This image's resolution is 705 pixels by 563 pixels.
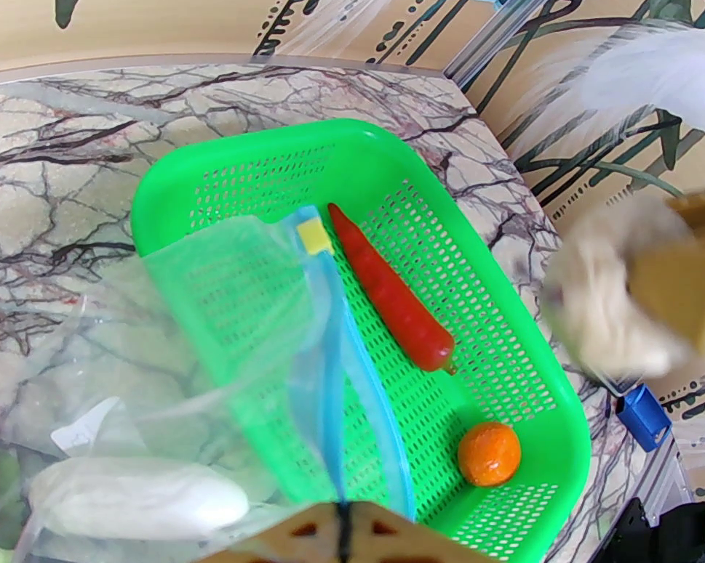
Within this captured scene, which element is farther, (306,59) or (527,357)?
(306,59)

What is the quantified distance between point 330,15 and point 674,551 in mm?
764

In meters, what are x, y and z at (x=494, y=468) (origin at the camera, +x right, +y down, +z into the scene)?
(0.120, 0.158, 0.376)

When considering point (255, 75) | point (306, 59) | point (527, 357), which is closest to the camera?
point (527, 357)

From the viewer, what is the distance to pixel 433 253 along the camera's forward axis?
0.429m

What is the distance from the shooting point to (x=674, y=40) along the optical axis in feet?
1.740

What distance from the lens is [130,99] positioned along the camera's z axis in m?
0.410

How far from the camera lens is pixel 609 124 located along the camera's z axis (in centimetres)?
66.0

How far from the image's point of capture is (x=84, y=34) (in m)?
0.388

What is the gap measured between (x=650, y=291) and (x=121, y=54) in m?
0.528

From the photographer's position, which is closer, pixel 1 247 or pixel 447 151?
pixel 1 247

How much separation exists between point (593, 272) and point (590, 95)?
0.682 m

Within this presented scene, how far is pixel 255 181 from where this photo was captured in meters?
0.362

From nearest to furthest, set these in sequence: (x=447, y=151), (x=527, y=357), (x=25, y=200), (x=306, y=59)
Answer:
1. (x=25, y=200)
2. (x=527, y=357)
3. (x=306, y=59)
4. (x=447, y=151)

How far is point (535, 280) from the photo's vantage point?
0.618 meters

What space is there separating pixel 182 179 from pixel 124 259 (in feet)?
0.296

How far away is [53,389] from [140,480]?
0.116 metres

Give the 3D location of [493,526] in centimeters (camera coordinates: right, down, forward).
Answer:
(11.3, 19.5, 33.9)

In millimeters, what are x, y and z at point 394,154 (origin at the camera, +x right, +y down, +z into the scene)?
(37, -111, 417)

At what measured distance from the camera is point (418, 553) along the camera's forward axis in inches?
2.74

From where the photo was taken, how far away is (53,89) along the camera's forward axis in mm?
366

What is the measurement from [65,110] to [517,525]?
0.524m

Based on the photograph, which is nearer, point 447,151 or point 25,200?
point 25,200
